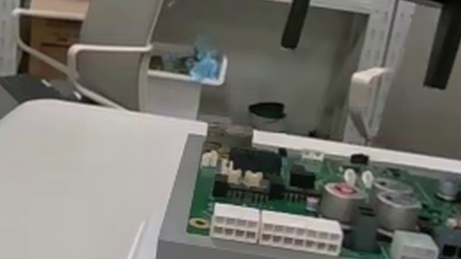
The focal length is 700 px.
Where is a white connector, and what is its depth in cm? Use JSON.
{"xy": [226, 222], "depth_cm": 28.8}
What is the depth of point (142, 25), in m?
1.861
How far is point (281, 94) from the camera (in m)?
2.979
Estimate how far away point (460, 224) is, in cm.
30.9
